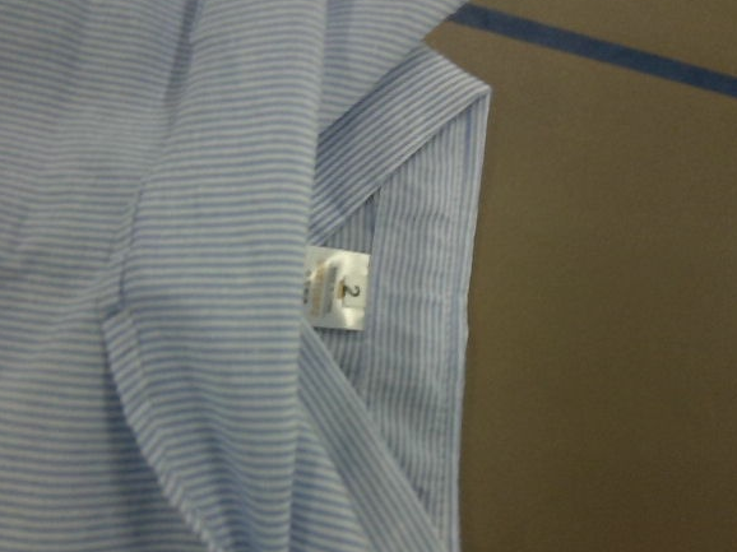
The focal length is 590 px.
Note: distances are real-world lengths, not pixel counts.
Judging from the image, how far is point x=327, y=125 from point x=197, y=189?
~5.7 cm
depth check: point x=235, y=400 beyond point x=327, y=125?
no
Farther one, point x=440, y=91 or point x=157, y=290?
point x=440, y=91
